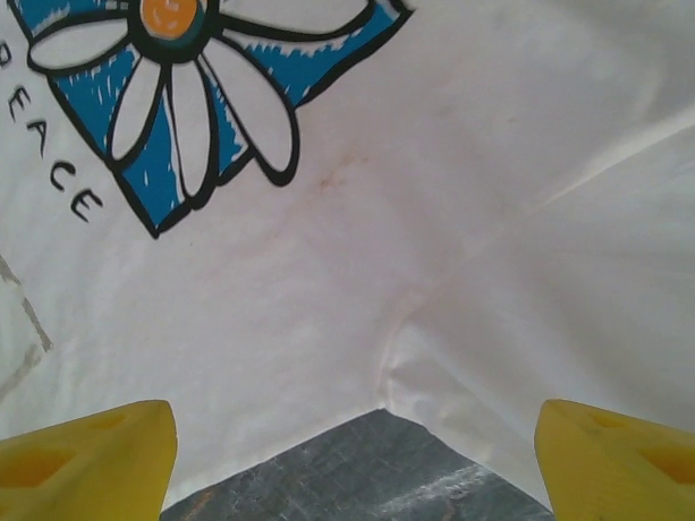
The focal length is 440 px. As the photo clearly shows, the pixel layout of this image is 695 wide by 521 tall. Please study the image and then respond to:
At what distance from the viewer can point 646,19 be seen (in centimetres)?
16.4

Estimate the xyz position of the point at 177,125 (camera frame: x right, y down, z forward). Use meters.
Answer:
(-0.098, -0.079, 0.256)

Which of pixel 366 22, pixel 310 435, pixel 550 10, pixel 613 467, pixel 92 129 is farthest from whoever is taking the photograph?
pixel 92 129

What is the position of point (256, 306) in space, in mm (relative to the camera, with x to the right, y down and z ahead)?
(-51, 26, 251)

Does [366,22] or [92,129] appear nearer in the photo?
[366,22]

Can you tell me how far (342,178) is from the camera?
221 mm

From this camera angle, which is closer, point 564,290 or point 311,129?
point 564,290

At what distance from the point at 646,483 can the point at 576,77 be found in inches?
6.47

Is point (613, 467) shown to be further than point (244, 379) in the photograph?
No

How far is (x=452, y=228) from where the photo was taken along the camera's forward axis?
203 mm

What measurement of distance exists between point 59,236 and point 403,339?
25.0 cm

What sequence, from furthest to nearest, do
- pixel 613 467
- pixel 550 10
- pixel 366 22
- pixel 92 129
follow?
pixel 92 129
pixel 366 22
pixel 550 10
pixel 613 467

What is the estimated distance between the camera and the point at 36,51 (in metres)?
0.293

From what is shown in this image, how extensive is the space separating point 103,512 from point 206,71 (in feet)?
0.751

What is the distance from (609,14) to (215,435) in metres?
0.295

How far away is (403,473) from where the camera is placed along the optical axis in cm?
23.0

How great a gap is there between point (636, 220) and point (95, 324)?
0.323m

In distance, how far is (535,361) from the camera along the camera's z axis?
197 mm

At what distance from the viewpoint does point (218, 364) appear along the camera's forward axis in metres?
0.268

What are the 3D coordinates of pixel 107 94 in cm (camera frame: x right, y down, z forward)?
(-14.9, -10.3, 27.4)

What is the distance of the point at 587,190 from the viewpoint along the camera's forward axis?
180 mm

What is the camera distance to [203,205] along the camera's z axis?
0.256 m

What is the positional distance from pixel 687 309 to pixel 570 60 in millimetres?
110
